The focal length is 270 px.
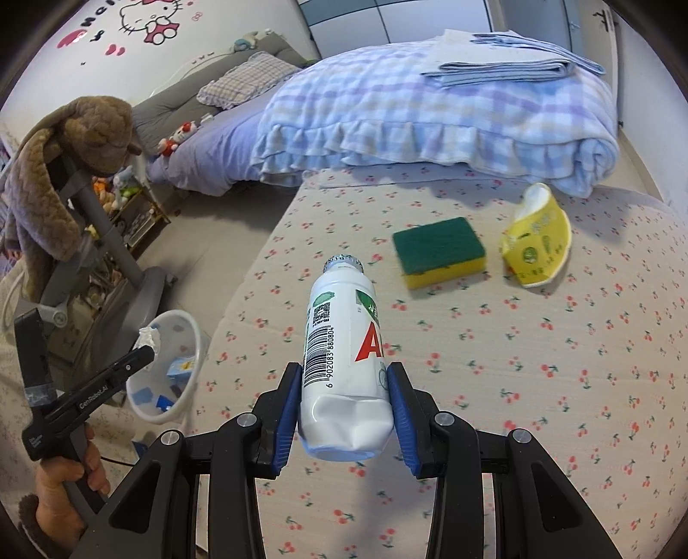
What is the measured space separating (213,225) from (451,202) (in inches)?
44.49

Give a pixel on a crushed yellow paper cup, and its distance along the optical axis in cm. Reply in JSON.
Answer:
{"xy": [538, 247], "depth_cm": 19.5}

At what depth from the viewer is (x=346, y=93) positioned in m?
0.336

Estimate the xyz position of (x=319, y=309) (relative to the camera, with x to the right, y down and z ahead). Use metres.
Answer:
(-0.013, 0.003, 0.126)

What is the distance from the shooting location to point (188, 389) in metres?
0.287

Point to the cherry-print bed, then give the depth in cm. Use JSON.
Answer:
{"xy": [538, 387], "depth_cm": 17.4}

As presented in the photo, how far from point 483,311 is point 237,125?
2.795 ft

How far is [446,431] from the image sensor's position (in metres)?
0.070

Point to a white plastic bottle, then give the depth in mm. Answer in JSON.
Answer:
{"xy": [342, 340], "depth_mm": 109}

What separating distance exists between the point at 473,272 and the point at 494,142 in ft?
0.568

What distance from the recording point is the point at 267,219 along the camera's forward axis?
0.972m

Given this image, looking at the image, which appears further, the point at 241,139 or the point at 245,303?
the point at 241,139

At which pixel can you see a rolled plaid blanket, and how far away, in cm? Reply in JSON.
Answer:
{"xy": [430, 112], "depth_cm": 26.8}

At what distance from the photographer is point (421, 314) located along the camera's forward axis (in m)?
0.245

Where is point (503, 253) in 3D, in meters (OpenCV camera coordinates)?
(0.149, -0.047, 0.216)

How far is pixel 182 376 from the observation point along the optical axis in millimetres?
395

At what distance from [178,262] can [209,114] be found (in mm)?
943

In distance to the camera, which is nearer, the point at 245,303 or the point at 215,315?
the point at 245,303

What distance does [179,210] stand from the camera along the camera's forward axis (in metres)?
1.451

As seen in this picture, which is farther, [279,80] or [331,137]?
[279,80]

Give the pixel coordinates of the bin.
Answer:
(189, 331)

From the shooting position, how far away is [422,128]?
283 millimetres
